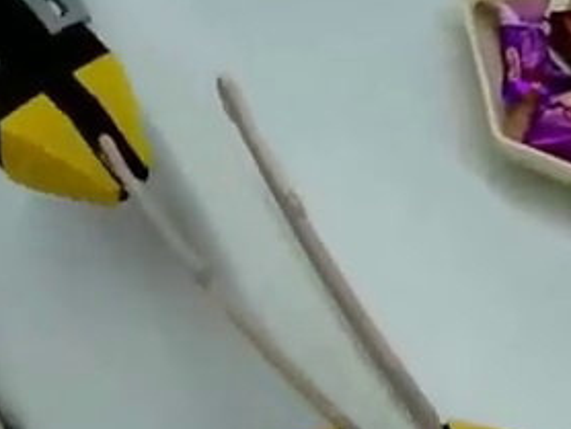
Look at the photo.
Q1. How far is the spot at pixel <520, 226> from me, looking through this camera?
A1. Around 161 mm.

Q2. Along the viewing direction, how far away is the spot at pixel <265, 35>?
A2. Its depth is about 267 mm.

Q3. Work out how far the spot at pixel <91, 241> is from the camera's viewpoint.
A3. 237 mm or so.

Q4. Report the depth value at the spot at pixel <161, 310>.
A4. 200 mm from the camera.

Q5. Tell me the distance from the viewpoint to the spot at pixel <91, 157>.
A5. Approximately 134 mm.

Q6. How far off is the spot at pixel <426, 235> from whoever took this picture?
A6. Roughly 174 mm from the viewpoint.

